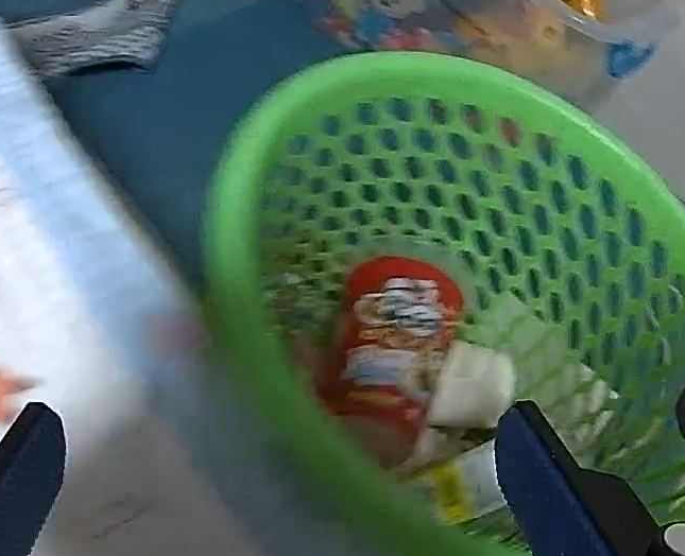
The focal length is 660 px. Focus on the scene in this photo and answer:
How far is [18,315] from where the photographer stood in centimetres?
20.0

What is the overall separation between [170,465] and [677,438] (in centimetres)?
24.5

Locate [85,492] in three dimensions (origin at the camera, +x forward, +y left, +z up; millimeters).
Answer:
(176, 75, -65)

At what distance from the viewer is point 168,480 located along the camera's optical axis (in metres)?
0.186

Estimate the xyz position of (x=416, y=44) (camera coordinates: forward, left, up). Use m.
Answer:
(0.723, -0.090, 0.269)

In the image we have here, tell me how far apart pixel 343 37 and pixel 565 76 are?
301mm

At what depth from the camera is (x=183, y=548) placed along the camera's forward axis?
0.578ft

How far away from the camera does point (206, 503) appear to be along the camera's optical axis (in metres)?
0.185

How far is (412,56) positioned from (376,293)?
0.441 ft

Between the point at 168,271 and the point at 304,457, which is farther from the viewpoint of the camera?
the point at 168,271

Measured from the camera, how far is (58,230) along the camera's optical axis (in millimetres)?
221

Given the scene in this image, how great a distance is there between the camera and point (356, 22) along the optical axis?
77.8cm

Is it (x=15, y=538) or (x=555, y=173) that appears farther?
(x=555, y=173)

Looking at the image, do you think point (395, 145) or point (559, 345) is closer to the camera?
point (395, 145)

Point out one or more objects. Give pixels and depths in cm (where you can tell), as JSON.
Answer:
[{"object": "red snack pack", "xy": [396, 333], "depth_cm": 35.8}, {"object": "green mesh basket", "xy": [384, 77]}]

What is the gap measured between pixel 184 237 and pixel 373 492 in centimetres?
46.7

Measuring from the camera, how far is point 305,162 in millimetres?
314

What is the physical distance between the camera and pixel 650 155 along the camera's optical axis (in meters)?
0.867
